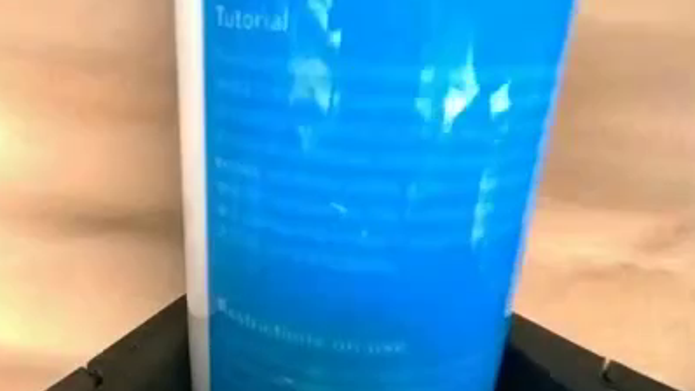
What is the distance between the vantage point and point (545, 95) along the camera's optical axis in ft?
0.221

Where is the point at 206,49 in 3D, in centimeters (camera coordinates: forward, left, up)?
(6.2, 1.6, 1.6)

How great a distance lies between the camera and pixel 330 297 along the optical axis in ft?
0.210

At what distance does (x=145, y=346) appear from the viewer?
75 mm

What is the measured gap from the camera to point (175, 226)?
0.360ft

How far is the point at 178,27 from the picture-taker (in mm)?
67

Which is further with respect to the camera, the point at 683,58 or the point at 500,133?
the point at 683,58

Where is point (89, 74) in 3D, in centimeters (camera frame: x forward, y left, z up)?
(9.7, 4.6, 2.2)

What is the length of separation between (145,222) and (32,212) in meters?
0.022

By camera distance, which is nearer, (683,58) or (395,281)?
(395,281)

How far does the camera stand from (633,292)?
0.424 feet

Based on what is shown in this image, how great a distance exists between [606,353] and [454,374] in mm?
79

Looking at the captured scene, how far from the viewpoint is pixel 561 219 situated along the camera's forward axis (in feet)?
0.396

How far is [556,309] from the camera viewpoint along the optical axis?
0.129 metres

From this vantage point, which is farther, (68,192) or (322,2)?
(68,192)

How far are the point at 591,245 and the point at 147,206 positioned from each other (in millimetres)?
92

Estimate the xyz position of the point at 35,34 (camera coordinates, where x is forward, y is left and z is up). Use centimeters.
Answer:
(9.4, 5.5, 2.8)

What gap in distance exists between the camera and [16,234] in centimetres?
10.5

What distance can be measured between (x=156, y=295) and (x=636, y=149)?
101 mm

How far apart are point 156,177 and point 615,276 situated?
9.9 centimetres

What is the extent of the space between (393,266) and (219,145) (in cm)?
2.4
